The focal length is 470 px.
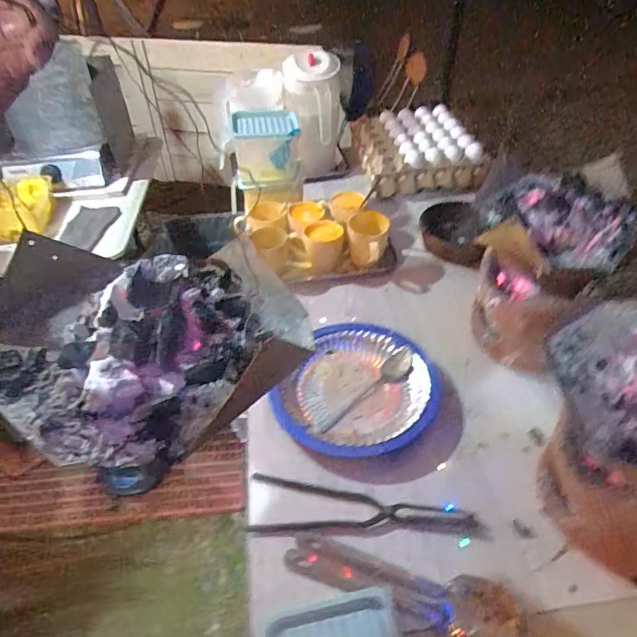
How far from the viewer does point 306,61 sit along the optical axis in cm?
112.9

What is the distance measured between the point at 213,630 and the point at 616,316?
47.52 inches

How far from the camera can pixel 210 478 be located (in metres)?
1.466

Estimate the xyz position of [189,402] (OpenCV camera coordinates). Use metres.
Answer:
(-0.113, 0.074, 0.413)

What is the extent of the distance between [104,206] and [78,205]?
0.212 ft

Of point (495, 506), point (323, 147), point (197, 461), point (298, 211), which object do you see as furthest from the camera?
point (197, 461)

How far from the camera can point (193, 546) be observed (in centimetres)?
135.9

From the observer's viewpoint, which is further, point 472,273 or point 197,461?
point 197,461

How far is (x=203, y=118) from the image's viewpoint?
1.626 meters

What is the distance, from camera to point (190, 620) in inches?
48.22

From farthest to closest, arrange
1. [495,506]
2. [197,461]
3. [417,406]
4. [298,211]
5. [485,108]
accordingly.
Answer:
1. [197,461]
2. [485,108]
3. [298,211]
4. [417,406]
5. [495,506]

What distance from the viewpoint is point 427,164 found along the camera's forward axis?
43.87 inches

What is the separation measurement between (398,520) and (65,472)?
1207 millimetres

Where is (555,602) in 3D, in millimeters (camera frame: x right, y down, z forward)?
(265, 318, 529)

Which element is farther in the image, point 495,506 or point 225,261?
point 495,506

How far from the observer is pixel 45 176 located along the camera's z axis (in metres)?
1.246

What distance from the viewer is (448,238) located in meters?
1.008

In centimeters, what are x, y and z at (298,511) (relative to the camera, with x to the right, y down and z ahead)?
(-2.6, 25.2, 61.9)

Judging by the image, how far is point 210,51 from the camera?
3.910ft

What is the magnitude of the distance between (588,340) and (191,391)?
418mm

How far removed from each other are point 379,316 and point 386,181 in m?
0.375

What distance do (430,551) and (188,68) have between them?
53.36 inches

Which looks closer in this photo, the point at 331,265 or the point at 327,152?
the point at 331,265
